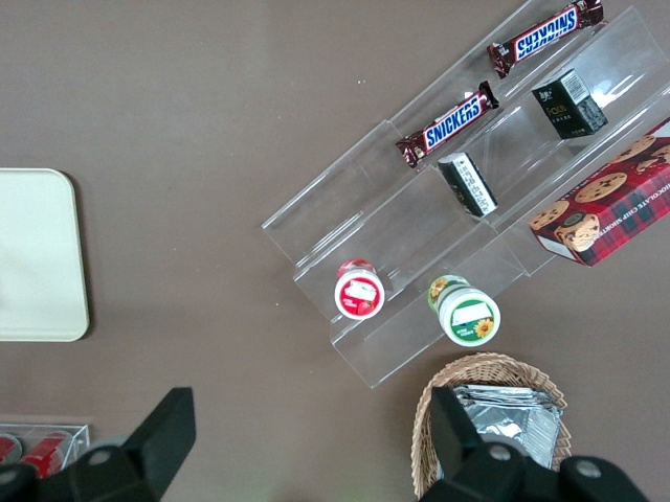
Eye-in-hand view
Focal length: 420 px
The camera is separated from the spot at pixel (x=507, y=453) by 10.0 cm.
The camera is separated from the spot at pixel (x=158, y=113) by 56.6 cm.
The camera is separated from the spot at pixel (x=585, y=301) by 63.1 cm.
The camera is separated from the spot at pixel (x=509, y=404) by 57.8 cm.
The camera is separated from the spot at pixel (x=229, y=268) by 61.0 cm.
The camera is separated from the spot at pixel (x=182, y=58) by 55.2 cm.
